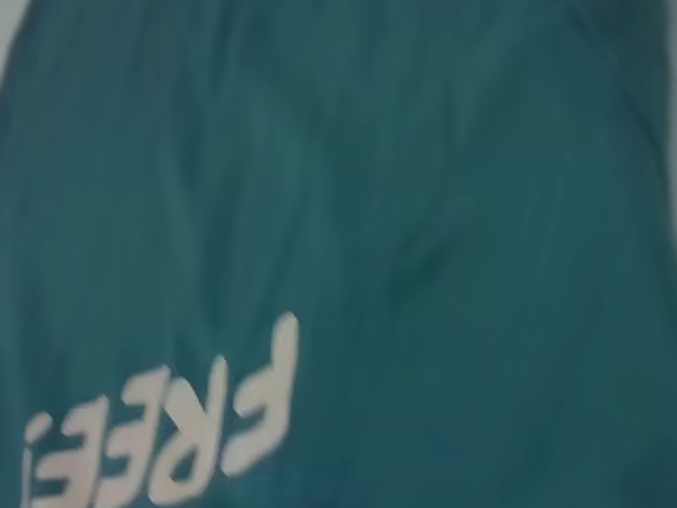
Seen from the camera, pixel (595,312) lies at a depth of 299 millimeters.
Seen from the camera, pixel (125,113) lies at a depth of 595 millimeters.
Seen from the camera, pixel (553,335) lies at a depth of 304 millimeters.
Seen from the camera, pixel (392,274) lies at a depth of 361 millimeters.
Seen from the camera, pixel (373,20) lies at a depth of 446 millimeters.
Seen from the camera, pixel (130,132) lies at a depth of 579 millimeters.
